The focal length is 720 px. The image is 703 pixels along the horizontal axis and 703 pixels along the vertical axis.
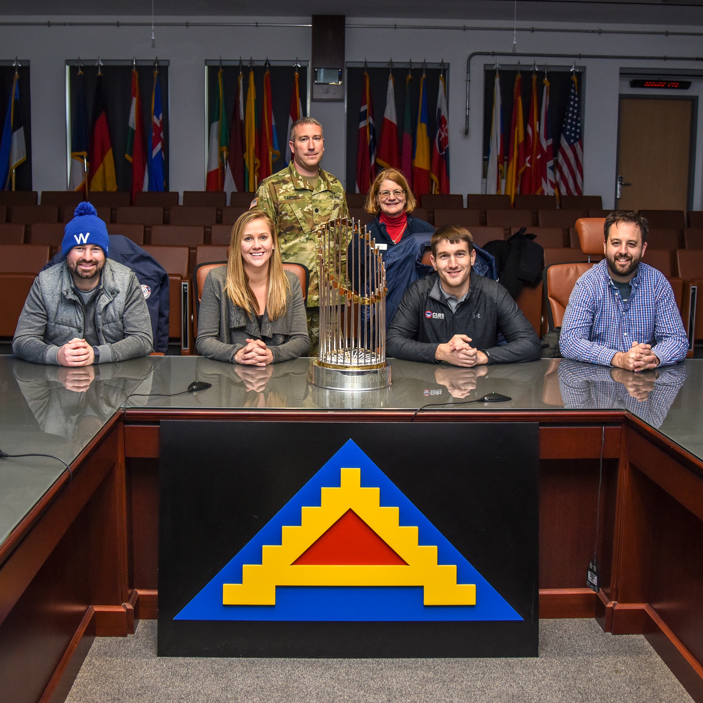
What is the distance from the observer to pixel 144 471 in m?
1.77

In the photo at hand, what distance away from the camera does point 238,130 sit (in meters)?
7.70

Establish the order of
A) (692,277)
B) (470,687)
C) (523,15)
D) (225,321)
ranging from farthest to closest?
(523,15)
(692,277)
(225,321)
(470,687)

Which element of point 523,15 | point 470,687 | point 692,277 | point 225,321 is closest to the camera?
point 470,687

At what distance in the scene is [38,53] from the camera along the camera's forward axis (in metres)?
7.75

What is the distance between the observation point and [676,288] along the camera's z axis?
4.06m

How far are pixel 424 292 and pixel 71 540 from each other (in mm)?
1307

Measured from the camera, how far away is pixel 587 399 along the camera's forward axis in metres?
1.75

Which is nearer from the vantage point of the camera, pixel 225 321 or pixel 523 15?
pixel 225 321

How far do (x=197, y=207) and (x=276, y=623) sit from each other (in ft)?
16.9

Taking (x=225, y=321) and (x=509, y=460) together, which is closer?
(x=509, y=460)

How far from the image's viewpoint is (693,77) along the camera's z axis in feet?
26.7

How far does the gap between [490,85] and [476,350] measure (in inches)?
259

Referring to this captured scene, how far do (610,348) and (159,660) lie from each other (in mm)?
1544

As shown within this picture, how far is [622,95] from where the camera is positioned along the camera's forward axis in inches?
321

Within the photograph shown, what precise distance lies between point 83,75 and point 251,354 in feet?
22.5

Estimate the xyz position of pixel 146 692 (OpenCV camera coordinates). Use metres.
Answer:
(-0.44, 0.73, 1.53)

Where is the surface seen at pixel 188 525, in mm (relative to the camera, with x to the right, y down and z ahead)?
(-371, 395, 1629)

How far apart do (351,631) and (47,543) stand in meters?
0.75

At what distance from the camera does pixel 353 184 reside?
8023 mm

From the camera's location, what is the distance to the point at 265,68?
7684mm

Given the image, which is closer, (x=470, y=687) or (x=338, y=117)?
(x=470, y=687)

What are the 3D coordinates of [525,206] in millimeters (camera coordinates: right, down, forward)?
(1726, -1440, 7113)
